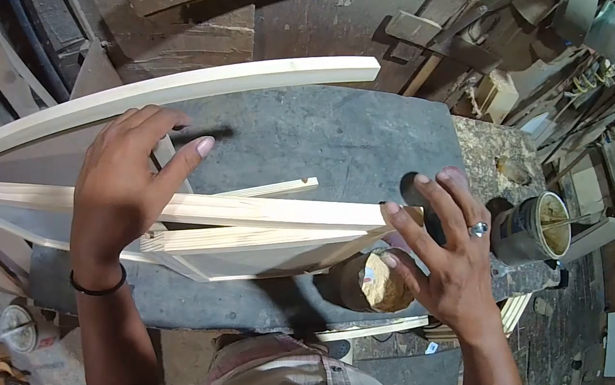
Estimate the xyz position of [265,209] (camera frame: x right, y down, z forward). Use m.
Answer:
(-0.034, 0.014, 0.245)

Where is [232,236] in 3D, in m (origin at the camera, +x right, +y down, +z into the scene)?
(-0.066, 0.038, 0.257)

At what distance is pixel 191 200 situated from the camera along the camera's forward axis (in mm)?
233

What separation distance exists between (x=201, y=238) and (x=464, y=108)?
3.985 feet

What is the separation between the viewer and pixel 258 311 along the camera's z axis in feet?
1.869

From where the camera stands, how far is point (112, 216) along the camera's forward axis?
0.596 ft

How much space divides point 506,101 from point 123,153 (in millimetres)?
1238

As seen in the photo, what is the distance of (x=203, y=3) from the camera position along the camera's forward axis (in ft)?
2.222

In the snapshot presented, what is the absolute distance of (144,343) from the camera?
9.97 inches

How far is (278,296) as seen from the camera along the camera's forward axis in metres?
0.992

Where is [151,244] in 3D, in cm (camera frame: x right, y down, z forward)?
(-13.8, 4.6, 24.0)

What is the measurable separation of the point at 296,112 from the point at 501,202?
66.1 centimetres

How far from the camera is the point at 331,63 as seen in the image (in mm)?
321

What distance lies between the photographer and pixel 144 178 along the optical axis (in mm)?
198

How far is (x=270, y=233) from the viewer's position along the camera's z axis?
0.262 metres

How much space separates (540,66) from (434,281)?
1.316 m

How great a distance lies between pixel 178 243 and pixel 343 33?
2.868 ft
